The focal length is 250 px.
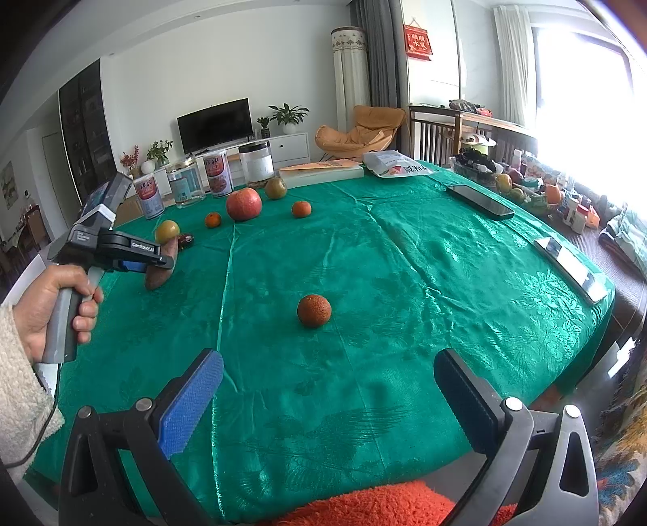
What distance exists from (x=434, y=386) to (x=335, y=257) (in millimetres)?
207

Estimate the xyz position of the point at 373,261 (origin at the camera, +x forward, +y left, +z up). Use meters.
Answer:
(0.319, -0.060, 0.022)

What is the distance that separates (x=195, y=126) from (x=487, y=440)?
3.270m

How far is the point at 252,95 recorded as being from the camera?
2.244 meters

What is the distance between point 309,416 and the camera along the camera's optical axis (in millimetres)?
171

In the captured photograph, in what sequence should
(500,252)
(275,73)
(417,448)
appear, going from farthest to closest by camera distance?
(275,73)
(500,252)
(417,448)

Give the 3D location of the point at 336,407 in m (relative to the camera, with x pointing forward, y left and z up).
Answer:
(0.175, -0.007, -0.100)

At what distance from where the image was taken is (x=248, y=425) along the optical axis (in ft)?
0.542

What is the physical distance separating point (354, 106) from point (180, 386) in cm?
301.9

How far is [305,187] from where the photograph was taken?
0.568 m

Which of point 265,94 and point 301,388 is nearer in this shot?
point 301,388

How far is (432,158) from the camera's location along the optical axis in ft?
6.636

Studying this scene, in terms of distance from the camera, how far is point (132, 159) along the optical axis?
6.947 ft

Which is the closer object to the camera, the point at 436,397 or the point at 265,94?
the point at 436,397

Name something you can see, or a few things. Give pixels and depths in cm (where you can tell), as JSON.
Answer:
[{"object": "white tablet", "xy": [570, 263]}, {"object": "phone", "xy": [481, 200], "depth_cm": 44.7}, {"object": "sweet potato", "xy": [155, 278], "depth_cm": 30.4}, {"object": "bumpy orange fruit", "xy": [314, 310], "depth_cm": 23.5}]

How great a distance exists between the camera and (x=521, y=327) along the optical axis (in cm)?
20.7

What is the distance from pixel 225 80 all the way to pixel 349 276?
3140mm

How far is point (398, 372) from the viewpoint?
19.4 cm
